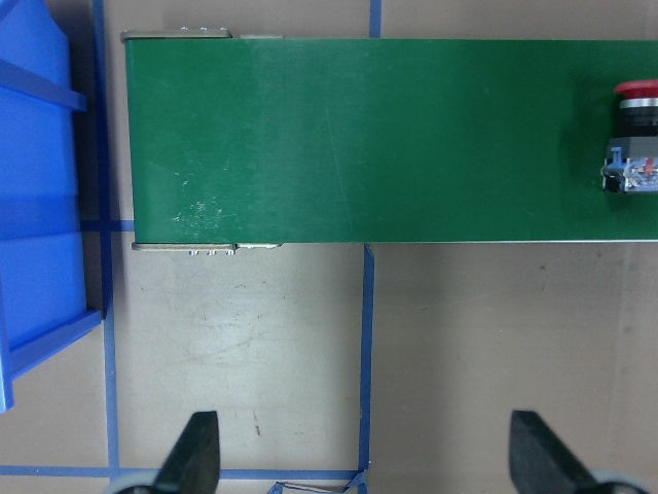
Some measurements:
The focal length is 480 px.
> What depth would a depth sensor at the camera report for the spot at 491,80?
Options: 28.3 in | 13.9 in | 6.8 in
13.9 in
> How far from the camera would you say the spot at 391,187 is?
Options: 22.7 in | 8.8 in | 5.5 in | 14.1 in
14.1 in
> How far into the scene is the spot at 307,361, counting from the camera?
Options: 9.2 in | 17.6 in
17.6 in
